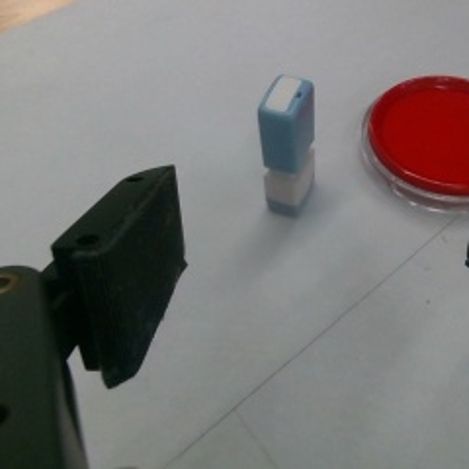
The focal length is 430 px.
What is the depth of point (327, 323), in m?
0.166
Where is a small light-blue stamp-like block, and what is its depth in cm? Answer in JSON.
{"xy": [286, 108], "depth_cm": 14.7}
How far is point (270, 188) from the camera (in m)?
0.181
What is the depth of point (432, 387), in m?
0.152
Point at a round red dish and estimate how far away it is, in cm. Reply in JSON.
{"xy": [446, 129], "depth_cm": 20.2}
